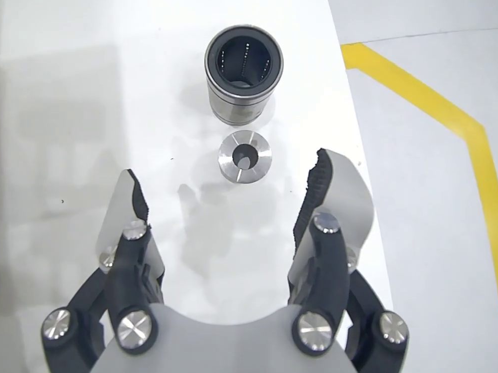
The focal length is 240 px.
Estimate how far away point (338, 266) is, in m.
0.075
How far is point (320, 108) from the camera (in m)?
0.223
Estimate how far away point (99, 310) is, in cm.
8.2
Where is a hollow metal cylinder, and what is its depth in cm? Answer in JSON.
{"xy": [242, 62], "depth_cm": 18.9}
